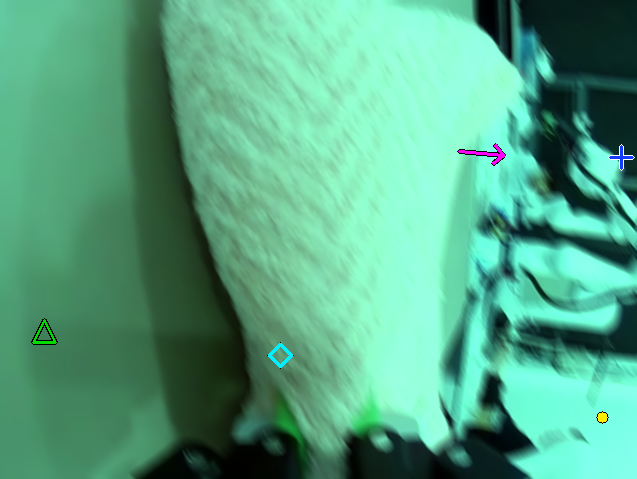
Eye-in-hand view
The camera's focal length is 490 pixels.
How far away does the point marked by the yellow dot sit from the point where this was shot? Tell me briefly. It's roughly 11.9 ft from the lens.
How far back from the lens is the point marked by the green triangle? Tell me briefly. Around 0.3 ft.
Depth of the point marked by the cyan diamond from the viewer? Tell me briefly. Around 0.4 ft.
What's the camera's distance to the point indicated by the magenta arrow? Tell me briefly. About 7.6 ft from the camera.
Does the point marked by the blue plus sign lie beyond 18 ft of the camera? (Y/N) N
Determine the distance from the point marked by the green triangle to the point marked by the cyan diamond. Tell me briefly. Roughly 0.2 ft.
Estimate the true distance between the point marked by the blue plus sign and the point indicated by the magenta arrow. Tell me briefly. 8.2 ft or so.
